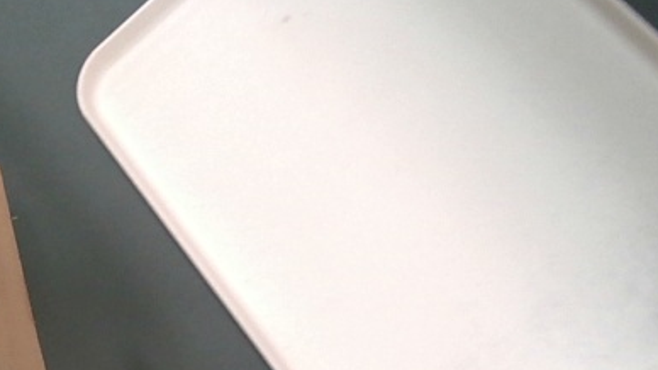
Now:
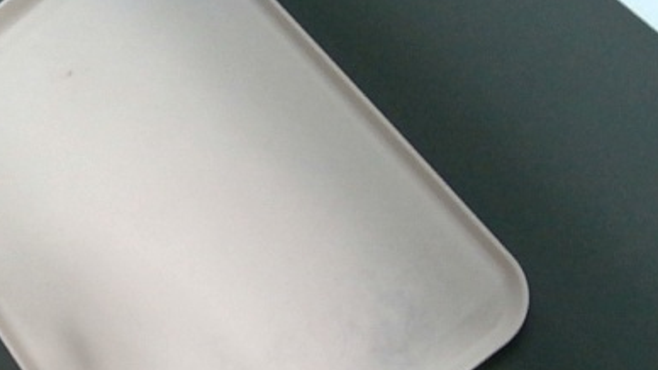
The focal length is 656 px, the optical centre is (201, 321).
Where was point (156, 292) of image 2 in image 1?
[398, 255]
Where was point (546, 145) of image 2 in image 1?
out of view
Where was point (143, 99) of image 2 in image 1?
[373, 43]
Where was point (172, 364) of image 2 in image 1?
[418, 333]
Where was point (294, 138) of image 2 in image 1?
[555, 79]
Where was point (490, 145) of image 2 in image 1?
out of view
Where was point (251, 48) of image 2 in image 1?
out of view
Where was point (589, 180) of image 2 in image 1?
out of view
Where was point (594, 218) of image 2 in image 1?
out of view
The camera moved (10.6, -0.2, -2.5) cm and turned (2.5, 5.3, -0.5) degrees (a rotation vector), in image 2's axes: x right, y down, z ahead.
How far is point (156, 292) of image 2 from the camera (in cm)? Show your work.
Match in image 1: (398, 255)
Lens distortion: small
Without the rotation = (398, 255) rotated by (-2.5, -5.3, 0.5) degrees = (333, 286)
Shift in x = 333 − 156 = 177 px
Pixels from centre = 333 − 201 = 132 px
Depth = (focal length × move right − pixels from centre × move ahead) / shift = (656 × 10.6 − 132 × (-2.5)) / 177 = (6953.6 − (-330)) / 177 = 7283.6 / 177 = 41.2 cm
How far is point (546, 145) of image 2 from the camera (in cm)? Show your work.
Match in image 1: out of view, so can't triangulate
Depth ≈ 38.1 cm
